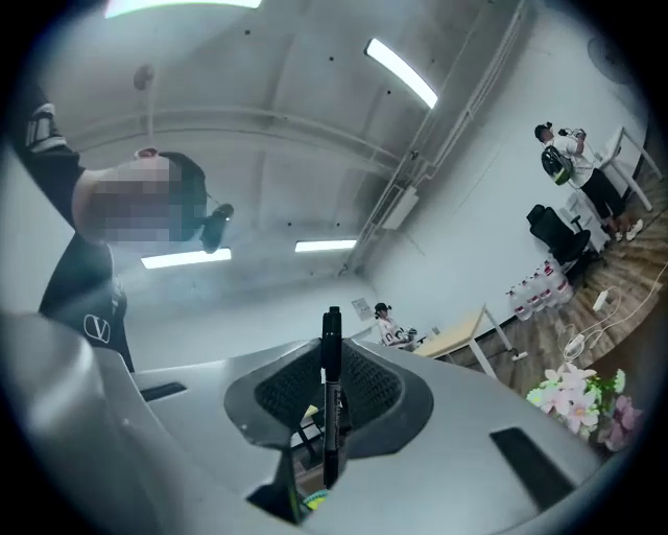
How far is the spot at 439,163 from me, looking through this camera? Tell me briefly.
That's 221 centimeters.
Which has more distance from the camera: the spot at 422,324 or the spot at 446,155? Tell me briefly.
Probably the spot at 422,324.
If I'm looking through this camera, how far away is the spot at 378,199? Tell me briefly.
333 centimeters, roughly.
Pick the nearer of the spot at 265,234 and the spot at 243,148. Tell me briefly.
The spot at 243,148.
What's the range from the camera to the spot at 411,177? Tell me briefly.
It's about 259 centimeters away.
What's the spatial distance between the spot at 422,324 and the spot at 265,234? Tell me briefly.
Just about 393 centimeters.
